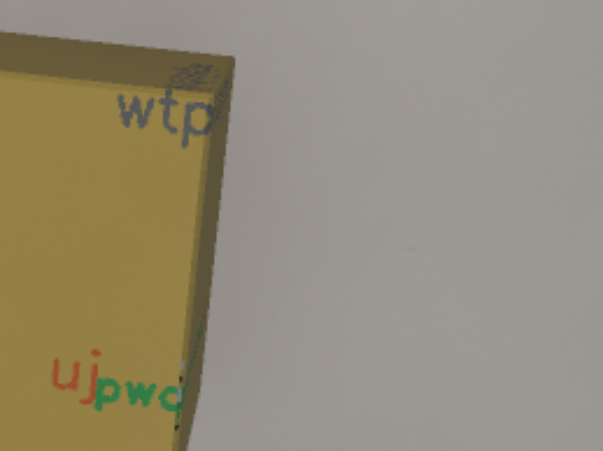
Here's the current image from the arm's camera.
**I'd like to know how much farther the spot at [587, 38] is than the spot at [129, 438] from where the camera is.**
48 millimeters

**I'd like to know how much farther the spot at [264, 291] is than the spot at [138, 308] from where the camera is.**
63 millimeters

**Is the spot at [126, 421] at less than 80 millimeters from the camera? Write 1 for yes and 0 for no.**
0

